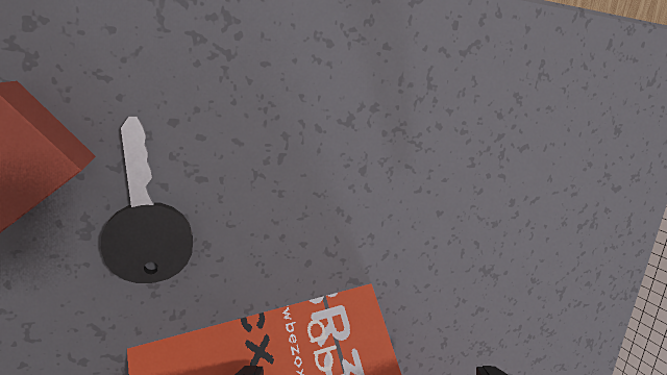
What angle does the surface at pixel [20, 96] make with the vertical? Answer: 0°
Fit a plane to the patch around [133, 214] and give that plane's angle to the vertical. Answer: 89°
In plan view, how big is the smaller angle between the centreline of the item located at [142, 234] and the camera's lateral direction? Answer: 73°
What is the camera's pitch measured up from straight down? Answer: 25°
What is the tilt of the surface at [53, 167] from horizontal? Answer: 0°
